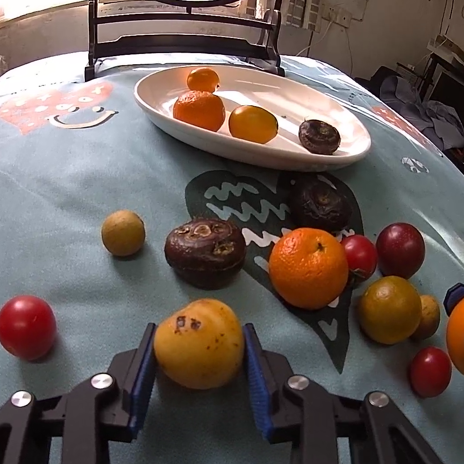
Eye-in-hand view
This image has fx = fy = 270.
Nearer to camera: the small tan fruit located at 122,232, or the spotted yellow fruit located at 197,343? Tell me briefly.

The spotted yellow fruit sits closer.

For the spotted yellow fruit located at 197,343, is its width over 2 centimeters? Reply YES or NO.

YES.

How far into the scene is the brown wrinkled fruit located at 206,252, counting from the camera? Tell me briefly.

The depth is 13.4 centimeters.

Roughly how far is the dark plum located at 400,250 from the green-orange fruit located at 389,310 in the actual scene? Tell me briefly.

The distance is about 5.4 centimeters.

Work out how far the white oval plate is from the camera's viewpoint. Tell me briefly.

The depth is 28.1 centimeters.

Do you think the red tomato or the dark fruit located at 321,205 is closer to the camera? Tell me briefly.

The red tomato, it seems.

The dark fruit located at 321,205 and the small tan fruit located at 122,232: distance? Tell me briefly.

Somewhere around 13.0 centimeters.

